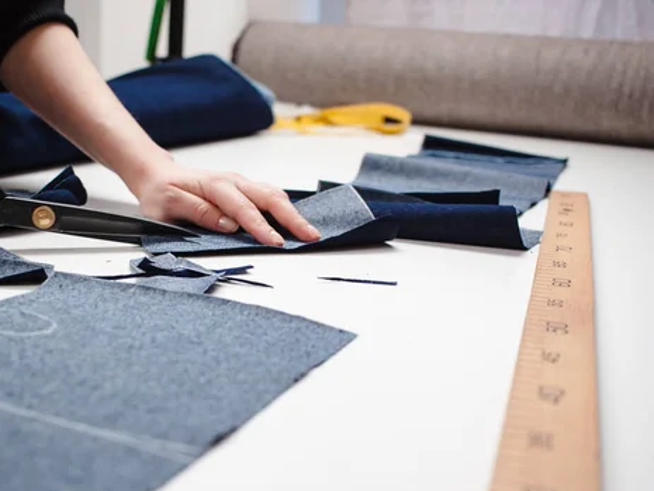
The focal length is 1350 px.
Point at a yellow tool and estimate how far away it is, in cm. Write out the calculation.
Pixel: (350, 118)
Edge pixels: (276, 121), (411, 117)
Size in the image = sqrt((411 - 276)^2 + (121 - 117)^2) = 135 px
Actual size: about 19.0 cm
Depth = focal length * actual size / size in the image = 1350 * 19.0 / 135 = 190.0 cm
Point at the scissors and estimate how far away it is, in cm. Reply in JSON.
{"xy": [11, 204], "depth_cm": 101.5}
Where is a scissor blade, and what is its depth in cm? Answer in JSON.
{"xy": [79, 220], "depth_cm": 103.6}
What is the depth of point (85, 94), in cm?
123.1
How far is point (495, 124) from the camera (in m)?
1.974
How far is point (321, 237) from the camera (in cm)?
107.8
